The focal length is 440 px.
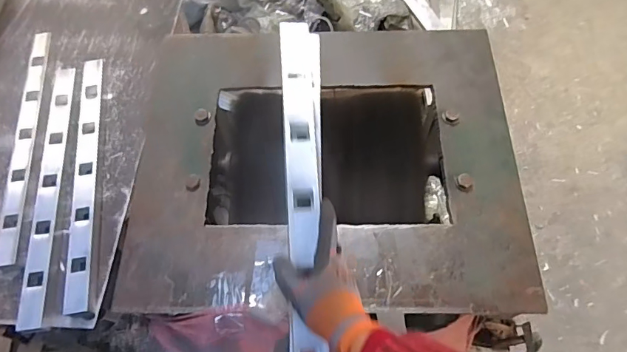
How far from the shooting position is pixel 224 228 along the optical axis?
2.143ft

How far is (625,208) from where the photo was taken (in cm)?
138.3

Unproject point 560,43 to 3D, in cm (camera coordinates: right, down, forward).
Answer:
(92.5, -49.6, 165.0)

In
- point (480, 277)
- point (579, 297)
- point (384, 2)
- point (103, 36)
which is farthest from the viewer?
point (384, 2)

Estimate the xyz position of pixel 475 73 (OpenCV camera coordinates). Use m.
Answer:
(0.274, -0.174, 0.749)

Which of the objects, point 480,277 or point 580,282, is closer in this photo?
point 480,277

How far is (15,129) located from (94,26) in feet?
0.998

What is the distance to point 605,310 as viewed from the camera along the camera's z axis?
1.264m

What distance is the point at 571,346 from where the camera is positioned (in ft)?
4.040

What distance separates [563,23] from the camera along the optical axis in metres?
1.677

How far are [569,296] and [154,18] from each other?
135.4 centimetres

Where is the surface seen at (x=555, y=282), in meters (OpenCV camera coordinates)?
(0.720, 0.317, 1.312)

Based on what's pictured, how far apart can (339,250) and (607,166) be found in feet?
4.247

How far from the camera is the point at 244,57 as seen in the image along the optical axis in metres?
0.776

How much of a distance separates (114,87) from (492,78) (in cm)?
75.6

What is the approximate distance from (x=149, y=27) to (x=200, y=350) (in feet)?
2.424

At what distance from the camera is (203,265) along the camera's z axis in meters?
0.631

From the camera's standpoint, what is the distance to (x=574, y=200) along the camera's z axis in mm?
1410

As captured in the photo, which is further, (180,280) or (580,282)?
(580,282)

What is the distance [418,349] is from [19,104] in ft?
3.016

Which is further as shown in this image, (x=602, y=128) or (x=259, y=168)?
(x=602, y=128)

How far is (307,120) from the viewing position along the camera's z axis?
59.1 centimetres

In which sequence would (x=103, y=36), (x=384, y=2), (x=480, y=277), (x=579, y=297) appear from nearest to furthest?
(x=480, y=277) → (x=103, y=36) → (x=579, y=297) → (x=384, y=2)
